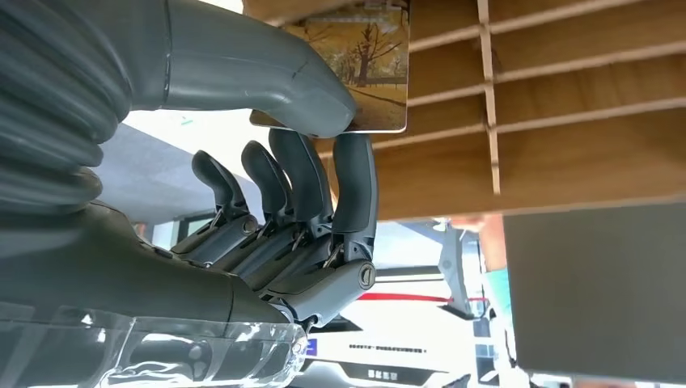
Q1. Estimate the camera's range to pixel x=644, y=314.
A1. 21.9 cm

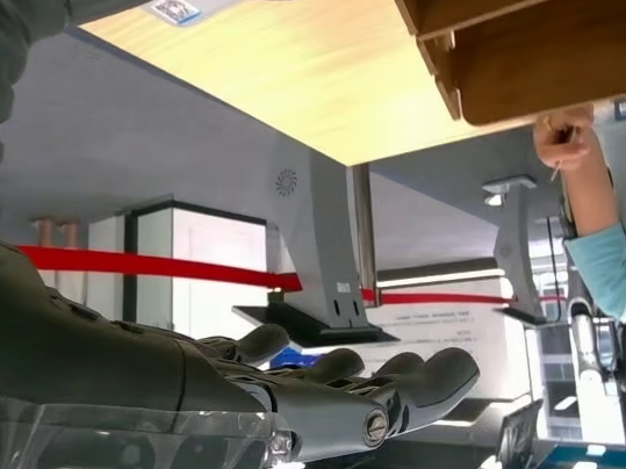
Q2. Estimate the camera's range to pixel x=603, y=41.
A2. 23.3 cm

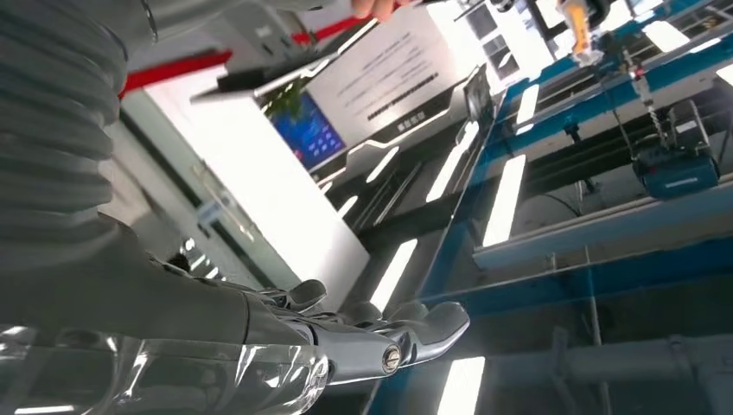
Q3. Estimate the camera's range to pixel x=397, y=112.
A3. 771.7 cm

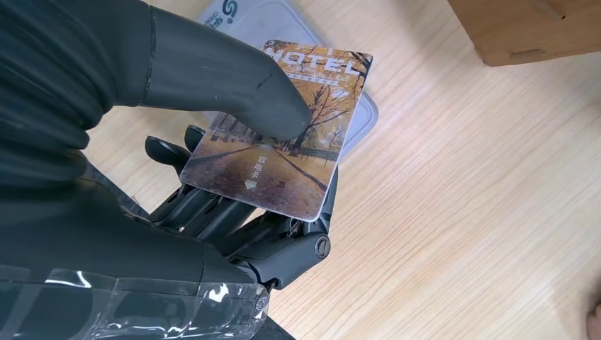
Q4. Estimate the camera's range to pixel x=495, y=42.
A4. 21.0 cm

